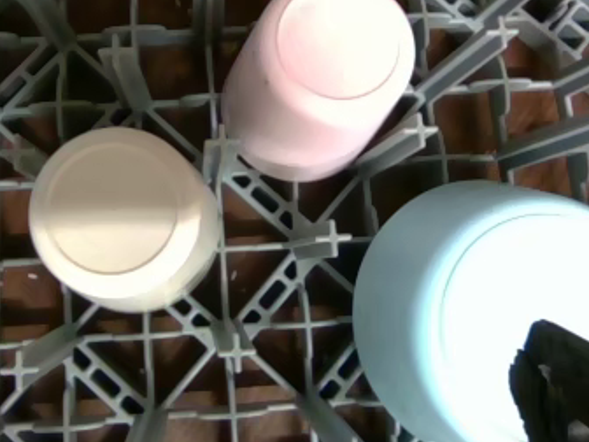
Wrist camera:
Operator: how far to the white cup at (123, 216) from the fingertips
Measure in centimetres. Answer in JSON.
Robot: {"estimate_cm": 10.1}
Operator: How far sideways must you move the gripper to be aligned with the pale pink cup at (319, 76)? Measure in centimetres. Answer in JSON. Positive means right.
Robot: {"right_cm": 3.2}
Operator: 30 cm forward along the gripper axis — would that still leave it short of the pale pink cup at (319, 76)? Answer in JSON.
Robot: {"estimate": false}
